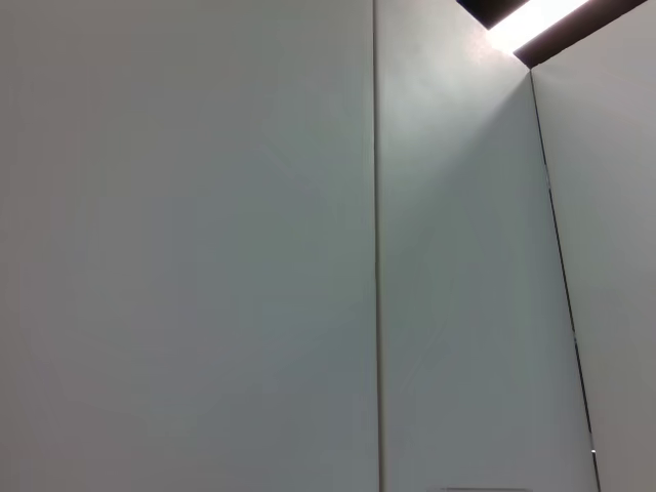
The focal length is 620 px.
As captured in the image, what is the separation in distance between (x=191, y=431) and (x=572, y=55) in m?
0.908

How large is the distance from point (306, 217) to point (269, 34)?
191 millimetres

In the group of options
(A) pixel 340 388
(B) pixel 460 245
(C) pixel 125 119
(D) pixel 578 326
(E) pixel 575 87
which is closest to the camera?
(C) pixel 125 119

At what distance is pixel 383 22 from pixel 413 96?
3.96 inches

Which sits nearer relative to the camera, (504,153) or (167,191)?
(167,191)

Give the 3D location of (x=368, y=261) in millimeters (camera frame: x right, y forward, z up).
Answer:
(46, 607, -13)

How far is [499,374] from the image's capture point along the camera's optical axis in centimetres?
70.3

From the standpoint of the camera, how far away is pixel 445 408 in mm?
613

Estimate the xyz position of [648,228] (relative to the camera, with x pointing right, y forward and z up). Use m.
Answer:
(0.433, 0.835, 0.027)

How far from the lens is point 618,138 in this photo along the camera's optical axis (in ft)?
2.999

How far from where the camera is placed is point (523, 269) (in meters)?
0.831

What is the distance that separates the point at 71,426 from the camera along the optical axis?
371 millimetres

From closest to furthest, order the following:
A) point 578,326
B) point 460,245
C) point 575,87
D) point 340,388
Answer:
point 340,388 < point 460,245 < point 578,326 < point 575,87

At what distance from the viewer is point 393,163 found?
695 millimetres

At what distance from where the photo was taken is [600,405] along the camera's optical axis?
80.9 centimetres

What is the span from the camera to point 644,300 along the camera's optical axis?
2.655 feet

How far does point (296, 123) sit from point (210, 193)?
0.144 m

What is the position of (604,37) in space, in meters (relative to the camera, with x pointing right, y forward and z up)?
(0.448, 0.997, 0.334)

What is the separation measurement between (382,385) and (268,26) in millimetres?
363

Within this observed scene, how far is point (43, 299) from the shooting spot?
38.2 cm

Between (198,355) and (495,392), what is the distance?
1.236 feet

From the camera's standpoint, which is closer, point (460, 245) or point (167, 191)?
point (167, 191)

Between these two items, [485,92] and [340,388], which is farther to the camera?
[485,92]
